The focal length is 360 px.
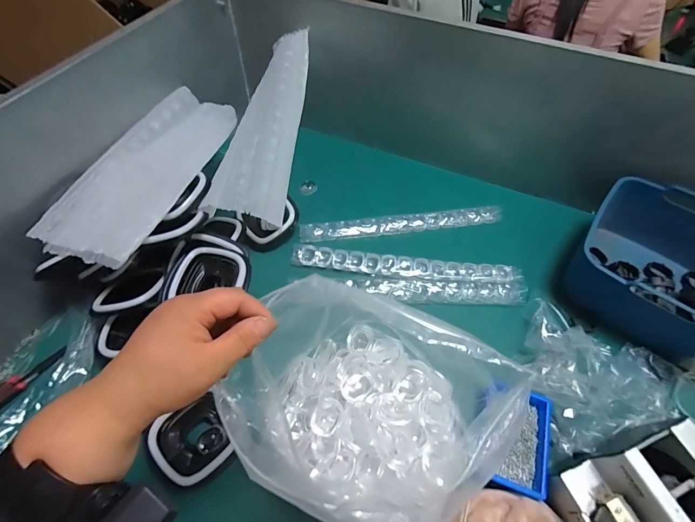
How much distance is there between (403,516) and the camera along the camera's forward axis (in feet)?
1.249

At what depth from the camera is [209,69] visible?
32.19 inches

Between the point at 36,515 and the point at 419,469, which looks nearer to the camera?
the point at 36,515

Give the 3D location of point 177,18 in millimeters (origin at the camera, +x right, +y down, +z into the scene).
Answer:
(-338, -483, 707)

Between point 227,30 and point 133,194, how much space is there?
1.549ft

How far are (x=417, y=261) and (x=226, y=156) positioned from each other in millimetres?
449

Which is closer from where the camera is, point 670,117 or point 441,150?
point 670,117

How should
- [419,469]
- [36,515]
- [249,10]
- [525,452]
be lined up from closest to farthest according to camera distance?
[36,515] → [419,469] → [525,452] → [249,10]

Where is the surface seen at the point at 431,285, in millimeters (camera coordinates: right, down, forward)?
(170, 48, 716)

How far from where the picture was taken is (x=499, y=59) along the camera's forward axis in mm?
894

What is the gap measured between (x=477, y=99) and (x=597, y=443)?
0.807 m

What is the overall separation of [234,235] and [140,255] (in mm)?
173

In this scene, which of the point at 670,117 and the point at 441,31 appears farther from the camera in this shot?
the point at 441,31

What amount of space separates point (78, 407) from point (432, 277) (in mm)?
605

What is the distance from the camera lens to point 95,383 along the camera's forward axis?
24.2 centimetres

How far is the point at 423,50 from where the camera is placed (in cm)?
91.7

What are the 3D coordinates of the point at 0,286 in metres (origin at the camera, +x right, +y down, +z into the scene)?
(-0.571, 0.041, 0.583)

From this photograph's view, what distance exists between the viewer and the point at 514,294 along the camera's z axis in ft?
2.333

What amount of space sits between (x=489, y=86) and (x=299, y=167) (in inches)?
21.10

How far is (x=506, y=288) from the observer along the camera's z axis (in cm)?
71.8

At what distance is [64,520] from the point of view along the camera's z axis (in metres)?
0.220

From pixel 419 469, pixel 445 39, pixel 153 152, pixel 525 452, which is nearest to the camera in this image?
pixel 419 469

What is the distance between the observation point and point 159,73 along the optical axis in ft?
2.332
